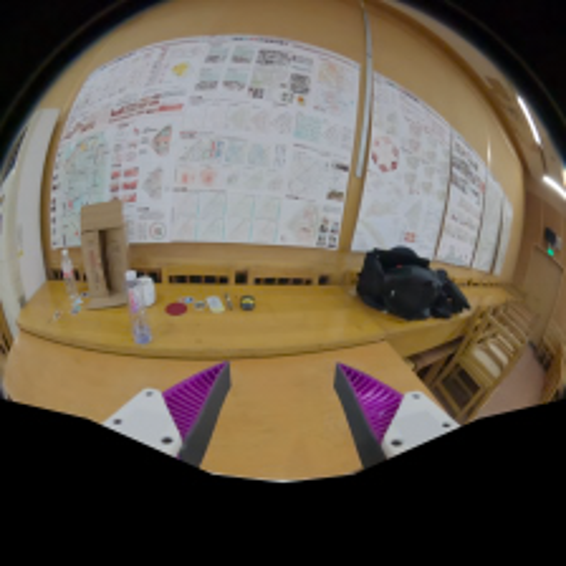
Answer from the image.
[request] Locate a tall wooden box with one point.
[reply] (x=104, y=253)
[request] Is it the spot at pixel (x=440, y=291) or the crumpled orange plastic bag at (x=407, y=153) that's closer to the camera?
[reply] Not visible.
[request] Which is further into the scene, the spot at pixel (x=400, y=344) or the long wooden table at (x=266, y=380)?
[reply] The spot at pixel (x=400, y=344).
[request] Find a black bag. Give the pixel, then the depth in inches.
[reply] (x=405, y=281), 34.3 inches
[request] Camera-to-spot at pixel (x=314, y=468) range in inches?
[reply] 14.2 inches.
